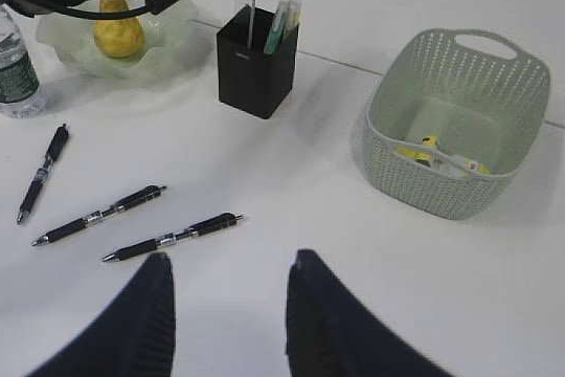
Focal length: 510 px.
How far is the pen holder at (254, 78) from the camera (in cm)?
61.4
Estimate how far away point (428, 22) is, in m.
0.767
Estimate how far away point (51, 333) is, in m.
0.466
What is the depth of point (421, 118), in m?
0.635
